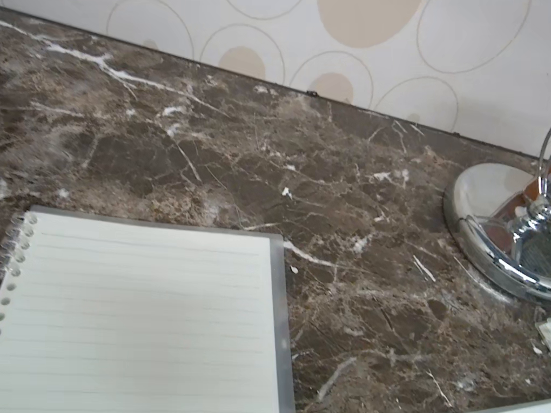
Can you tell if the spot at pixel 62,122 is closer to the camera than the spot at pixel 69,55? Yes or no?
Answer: yes
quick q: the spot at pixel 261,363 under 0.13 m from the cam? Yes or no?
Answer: no
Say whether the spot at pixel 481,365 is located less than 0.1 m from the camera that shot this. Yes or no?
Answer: no
